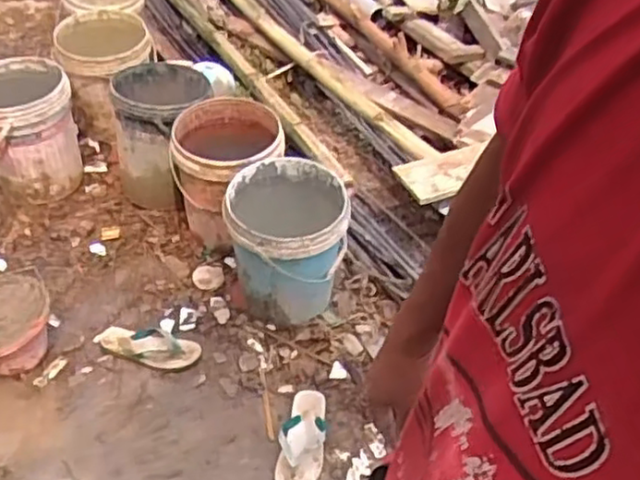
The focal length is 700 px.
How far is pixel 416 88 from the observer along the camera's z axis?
2728 mm

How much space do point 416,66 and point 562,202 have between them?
2.614 meters

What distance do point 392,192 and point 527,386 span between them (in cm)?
206.3

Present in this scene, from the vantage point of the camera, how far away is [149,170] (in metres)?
2.089

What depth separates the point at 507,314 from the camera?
0.322 meters

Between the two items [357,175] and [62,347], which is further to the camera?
[357,175]

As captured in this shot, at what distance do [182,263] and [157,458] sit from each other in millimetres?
612

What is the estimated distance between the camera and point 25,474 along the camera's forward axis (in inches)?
56.99

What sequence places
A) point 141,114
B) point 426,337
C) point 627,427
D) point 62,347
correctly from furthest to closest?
point 141,114
point 62,347
point 426,337
point 627,427

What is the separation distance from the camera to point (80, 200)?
2.153 m

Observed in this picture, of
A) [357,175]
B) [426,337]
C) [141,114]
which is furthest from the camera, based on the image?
[357,175]

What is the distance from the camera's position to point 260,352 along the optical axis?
179.3 cm

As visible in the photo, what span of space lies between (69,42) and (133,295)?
87.8 cm

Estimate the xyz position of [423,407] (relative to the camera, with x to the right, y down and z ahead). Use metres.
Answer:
(0.060, 0.098, 0.411)

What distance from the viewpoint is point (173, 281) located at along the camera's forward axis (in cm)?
195.5

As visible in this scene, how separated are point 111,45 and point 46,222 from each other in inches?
24.90

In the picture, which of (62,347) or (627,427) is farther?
(62,347)

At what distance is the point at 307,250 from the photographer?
5.452 feet

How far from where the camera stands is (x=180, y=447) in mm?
1587

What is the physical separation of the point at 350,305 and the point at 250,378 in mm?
362

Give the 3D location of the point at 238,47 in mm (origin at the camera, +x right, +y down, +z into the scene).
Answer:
(-328, -776, 2793)

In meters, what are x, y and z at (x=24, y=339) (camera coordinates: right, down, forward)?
(-0.676, 0.227, 1.561)

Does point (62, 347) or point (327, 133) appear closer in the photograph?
point (62, 347)
